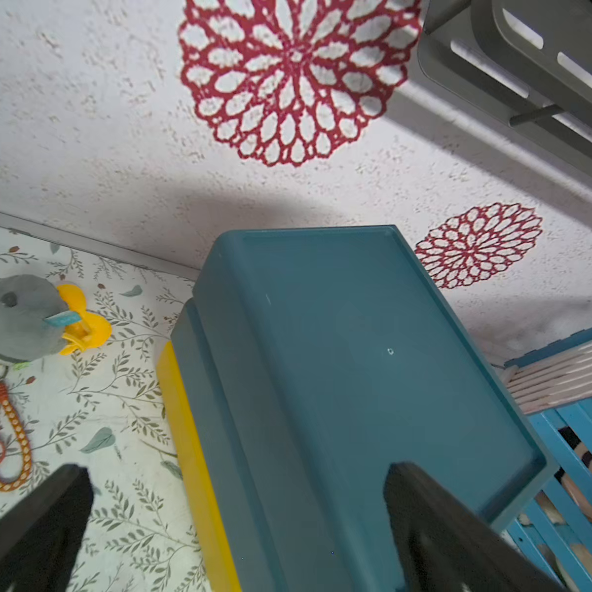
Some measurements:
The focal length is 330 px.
How far in the gripper's pointing direction does the yellow strip lie beyond the fingertips?

Roughly 0.09 m

Tell me the horizontal and vertical moves to align the end effector with the yellow strip.

Left by 0.02 m; down by 0.21 m

